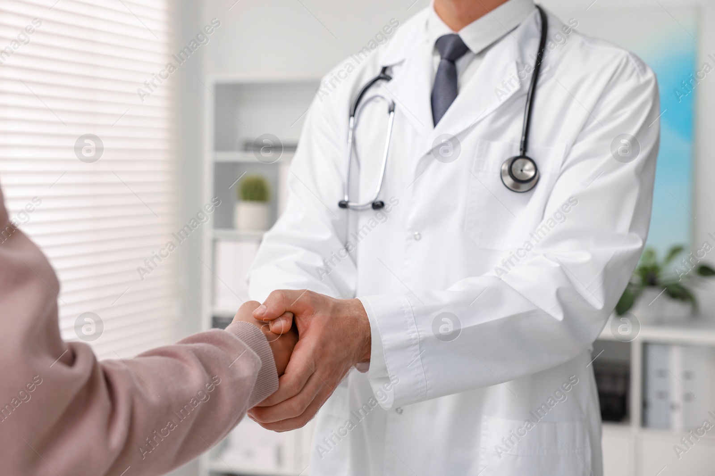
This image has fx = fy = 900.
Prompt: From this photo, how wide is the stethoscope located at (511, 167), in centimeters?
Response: 24.6 centimetres.

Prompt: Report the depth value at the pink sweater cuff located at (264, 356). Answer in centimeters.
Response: 97.8 centimetres.

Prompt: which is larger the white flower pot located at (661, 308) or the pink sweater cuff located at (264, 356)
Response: The white flower pot.

